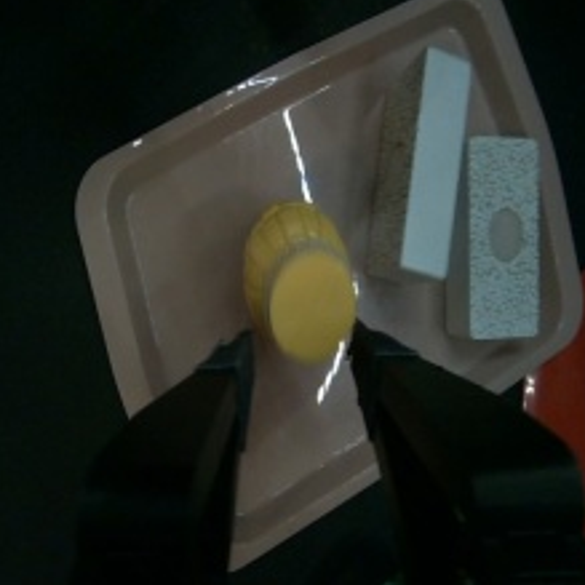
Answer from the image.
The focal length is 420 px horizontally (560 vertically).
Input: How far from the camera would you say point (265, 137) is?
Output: Relative to the camera, point (265, 137) sits at a depth of 19.8 cm.
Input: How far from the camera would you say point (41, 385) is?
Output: Relative to the camera, point (41, 385) sits at a depth of 17.9 cm.
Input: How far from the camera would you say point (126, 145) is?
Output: Relative to the camera, point (126, 145) sits at a depth of 17.7 cm.
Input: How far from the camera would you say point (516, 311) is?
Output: Relative to the camera, point (516, 311) sits at a depth of 19.2 cm.
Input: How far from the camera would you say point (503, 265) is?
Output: Relative to the camera, point (503, 265) sits at a depth of 19.1 cm.
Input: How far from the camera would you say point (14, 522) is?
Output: Relative to the camera, point (14, 522) sits at a depth of 17.5 cm.
